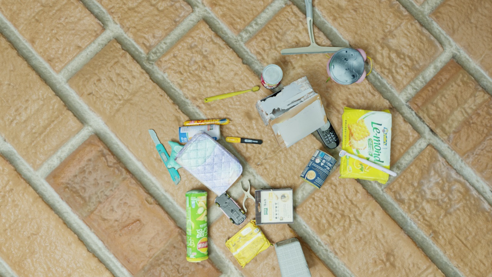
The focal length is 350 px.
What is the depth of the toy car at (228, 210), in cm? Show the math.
Opposite edges: (220, 195), (243, 222)
Real size across the view ≈ 11.6 cm
Apparent size = sqrt((243 - 220)^2 + (222 - 195)^2) = 35 px
Distance from the camera = focal length * real size / apparent size = 350 * 11.6 / 35 = 116.0 cm
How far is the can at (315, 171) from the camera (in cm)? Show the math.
Opposite edges: (328, 154), (309, 183)
Real size across the view ≈ 11.4 cm
Apparent size = sqrt((328 - 309)^2 + (183 - 154)^2) = 35 px
Distance from the camera = focal length * real size / apparent size = 350 * 11.4 / 35 = 114.0 cm
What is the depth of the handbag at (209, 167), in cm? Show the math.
Opposite edges: (186, 143), (234, 182)
Real size across the view ≈ 19.7 cm
Apparent size = sqrt((234 - 186)^2 + (182 - 143)^2) = 62 px
Distance from the camera = focal length * real size / apparent size = 350 * 19.7 / 62 = 111.2 cm
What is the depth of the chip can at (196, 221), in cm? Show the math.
Opposite edges: (196, 189), (197, 262)
Real size across the view ≈ 23.3 cm
Apparent size = sqrt((197 - 196)^2 + (262 - 189)^2) = 73 px
Distance from the camera = focal length * real size / apparent size = 350 * 23.3 / 73 = 111.7 cm
